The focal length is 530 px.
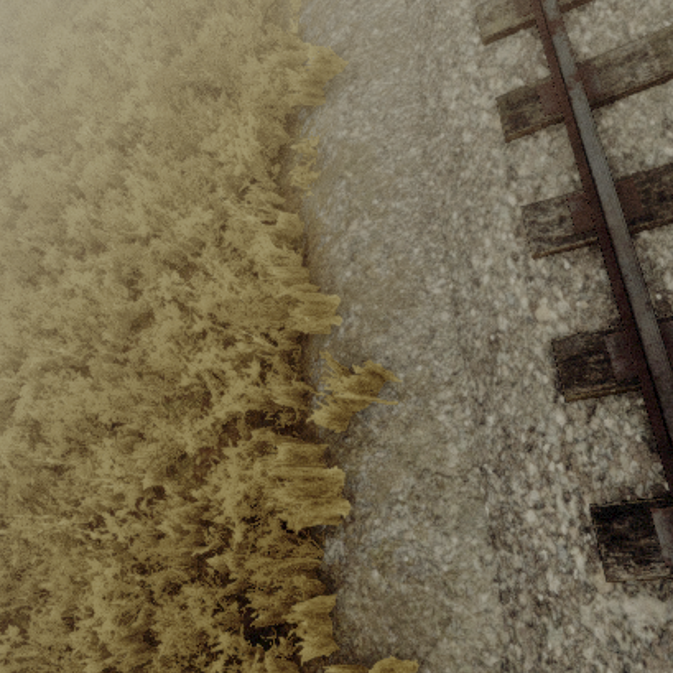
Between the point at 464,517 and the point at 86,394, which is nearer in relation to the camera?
the point at 464,517

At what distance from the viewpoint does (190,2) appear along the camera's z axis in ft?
23.8

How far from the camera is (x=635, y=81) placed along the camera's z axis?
156 inches

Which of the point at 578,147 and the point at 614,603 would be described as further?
the point at 578,147

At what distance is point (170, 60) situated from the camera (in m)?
7.68

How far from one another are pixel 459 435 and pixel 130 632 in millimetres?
3290

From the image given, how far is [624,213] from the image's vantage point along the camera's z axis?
3.56m

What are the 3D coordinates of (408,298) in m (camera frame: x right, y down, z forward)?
(0.55, -0.26, 4.15)

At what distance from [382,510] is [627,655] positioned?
1577 millimetres

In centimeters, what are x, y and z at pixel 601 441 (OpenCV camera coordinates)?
(153, 63, 307)

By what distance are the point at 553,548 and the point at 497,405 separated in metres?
0.94

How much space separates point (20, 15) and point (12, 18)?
4.59ft

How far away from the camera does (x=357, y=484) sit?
3720 mm

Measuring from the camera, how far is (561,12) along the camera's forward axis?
4529 mm

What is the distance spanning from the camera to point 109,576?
13.3 feet

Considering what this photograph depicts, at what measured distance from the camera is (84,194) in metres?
7.51

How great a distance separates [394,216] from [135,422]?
320 centimetres

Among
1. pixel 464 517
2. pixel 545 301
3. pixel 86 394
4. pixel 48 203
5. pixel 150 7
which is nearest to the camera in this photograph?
pixel 464 517

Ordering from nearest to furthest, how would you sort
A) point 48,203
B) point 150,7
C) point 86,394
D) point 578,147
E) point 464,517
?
point 464,517, point 578,147, point 86,394, point 48,203, point 150,7

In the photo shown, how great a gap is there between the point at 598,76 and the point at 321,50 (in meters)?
2.52

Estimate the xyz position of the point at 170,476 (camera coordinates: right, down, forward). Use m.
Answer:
(-1.64, 1.40, 4.98)

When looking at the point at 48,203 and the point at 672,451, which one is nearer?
the point at 672,451

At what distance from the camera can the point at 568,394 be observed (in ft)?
10.5
